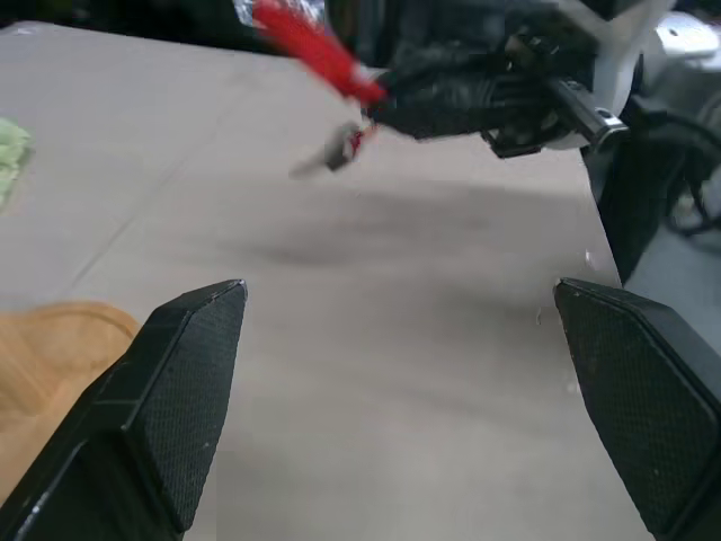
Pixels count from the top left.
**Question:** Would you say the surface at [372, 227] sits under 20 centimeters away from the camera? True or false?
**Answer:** False.

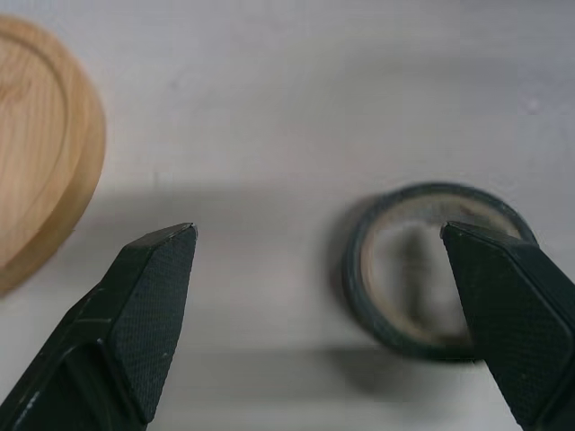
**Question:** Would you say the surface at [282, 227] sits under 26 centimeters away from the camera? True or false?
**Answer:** True.

